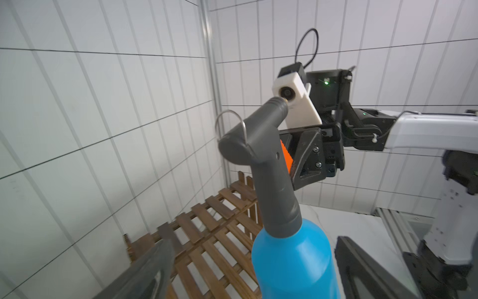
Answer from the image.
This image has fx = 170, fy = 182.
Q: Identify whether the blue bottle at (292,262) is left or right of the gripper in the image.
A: Right.
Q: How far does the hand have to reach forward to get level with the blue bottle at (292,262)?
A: 1.4 inches.
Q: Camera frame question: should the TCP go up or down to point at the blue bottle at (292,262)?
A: Down.
